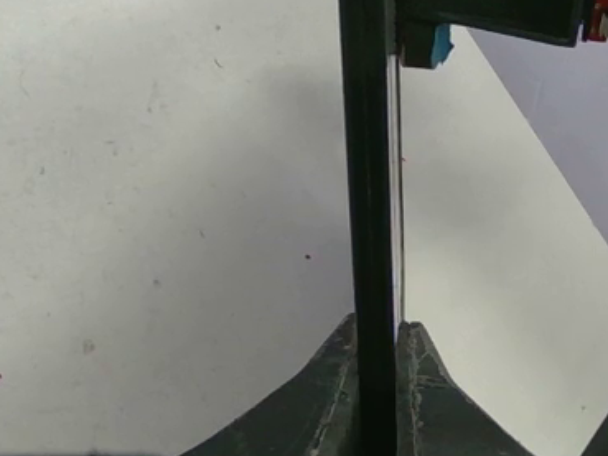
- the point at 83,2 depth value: 37.4 cm
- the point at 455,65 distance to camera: 60.3 cm
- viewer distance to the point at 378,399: 10.1 cm
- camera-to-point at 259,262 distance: 35.7 cm
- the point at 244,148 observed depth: 39.1 cm
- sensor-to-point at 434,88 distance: 55.8 cm
